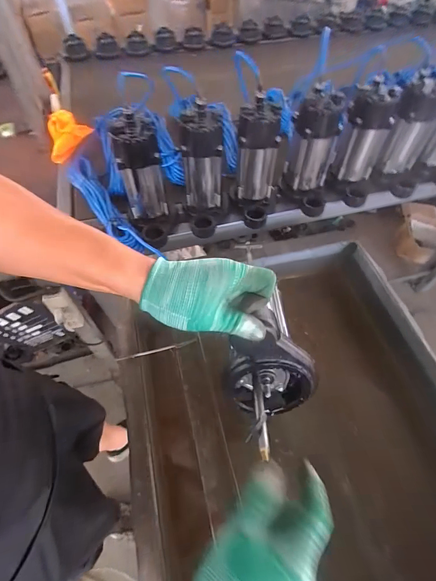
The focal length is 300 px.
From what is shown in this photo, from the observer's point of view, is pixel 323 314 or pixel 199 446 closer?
pixel 199 446

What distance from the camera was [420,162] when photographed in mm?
803

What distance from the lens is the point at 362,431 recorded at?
2.465 ft

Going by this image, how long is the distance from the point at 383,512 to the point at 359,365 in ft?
1.073

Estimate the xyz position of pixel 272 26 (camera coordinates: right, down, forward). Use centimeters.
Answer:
(24.5, -118.8, 133.7)

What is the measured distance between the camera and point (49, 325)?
119.5 cm

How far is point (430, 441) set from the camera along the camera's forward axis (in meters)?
0.686

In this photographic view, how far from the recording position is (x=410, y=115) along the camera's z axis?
67.2 cm

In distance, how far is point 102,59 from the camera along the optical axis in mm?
1224

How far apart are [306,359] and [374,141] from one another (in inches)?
23.30

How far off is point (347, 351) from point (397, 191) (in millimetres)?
437

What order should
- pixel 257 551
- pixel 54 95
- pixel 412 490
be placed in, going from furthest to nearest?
pixel 54 95
pixel 412 490
pixel 257 551

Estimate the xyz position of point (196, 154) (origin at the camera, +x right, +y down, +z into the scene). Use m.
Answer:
(-0.044, -0.282, 0.615)

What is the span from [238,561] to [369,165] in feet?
2.680

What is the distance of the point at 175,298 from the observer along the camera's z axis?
28.5 cm

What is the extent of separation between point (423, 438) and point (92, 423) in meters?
0.779

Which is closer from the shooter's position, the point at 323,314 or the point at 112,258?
the point at 112,258

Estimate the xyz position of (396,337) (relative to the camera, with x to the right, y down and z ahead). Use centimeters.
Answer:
(47.0, 12.3, 78.1)

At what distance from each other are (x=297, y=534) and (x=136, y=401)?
0.352 m

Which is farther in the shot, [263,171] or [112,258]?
[263,171]

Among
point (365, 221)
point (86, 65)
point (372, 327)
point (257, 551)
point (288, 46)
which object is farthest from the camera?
point (365, 221)

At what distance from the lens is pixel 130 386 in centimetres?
54.0

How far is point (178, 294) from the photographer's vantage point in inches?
11.22
